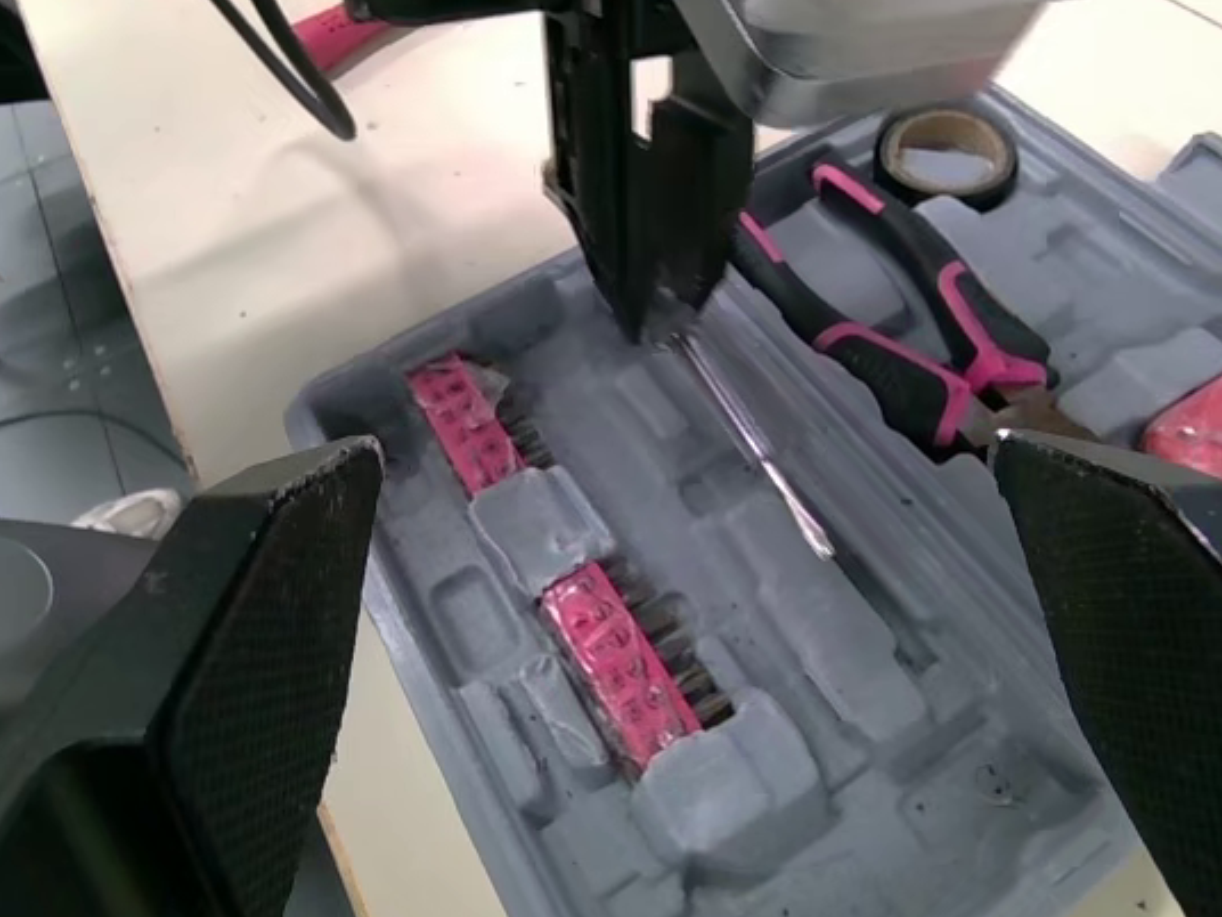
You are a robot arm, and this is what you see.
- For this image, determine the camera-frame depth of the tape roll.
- 29.1 centimetres or so.
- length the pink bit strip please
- I make the pink bit strip about 4.4 centimetres.
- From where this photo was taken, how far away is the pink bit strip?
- 20.8 centimetres or so.
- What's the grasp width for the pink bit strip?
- 1.7 centimetres
